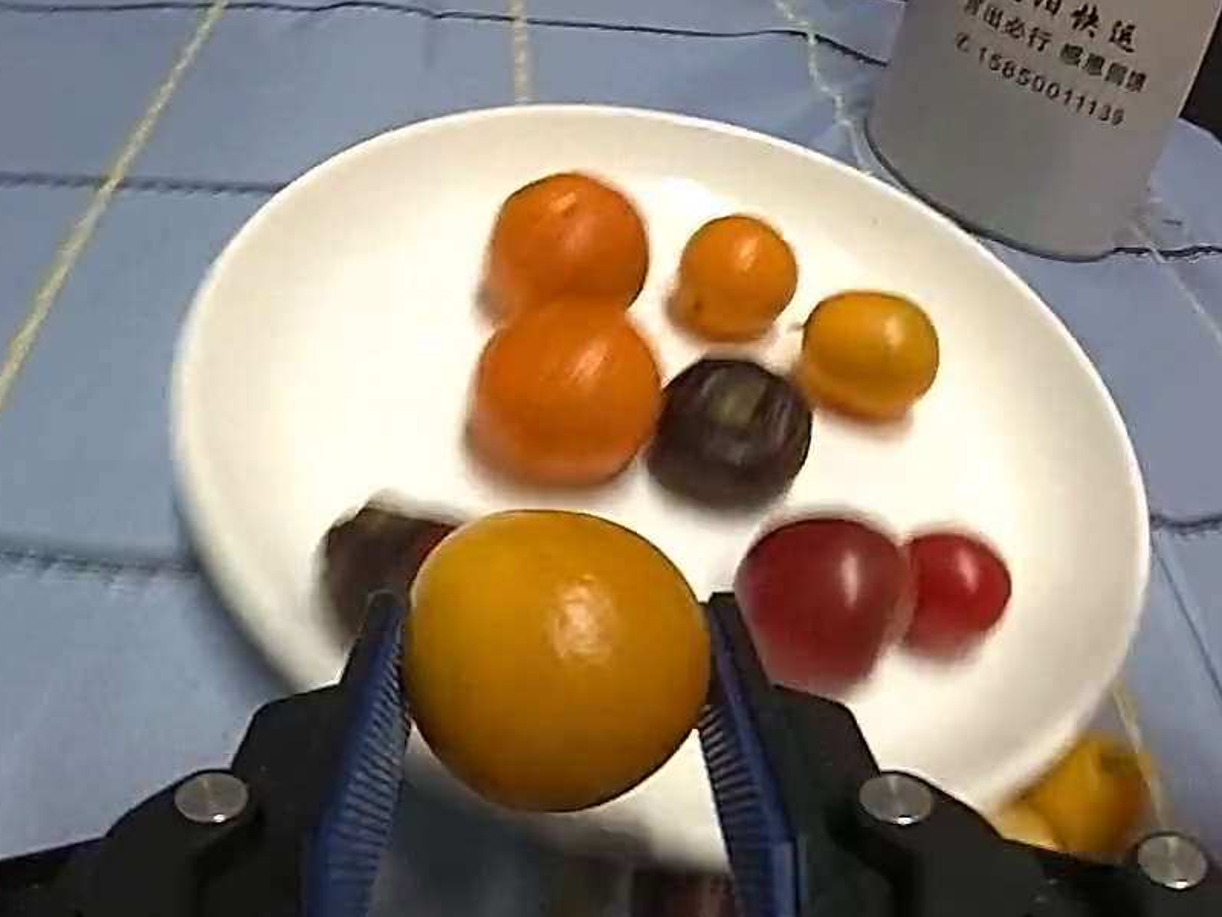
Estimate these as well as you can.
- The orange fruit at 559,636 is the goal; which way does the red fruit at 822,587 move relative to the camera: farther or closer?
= closer
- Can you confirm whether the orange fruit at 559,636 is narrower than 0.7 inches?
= no
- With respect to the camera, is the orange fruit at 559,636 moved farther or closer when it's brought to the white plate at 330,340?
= farther
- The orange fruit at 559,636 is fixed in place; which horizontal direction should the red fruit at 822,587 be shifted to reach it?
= left
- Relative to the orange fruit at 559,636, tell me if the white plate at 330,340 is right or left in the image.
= left
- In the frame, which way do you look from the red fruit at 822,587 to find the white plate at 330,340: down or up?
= up
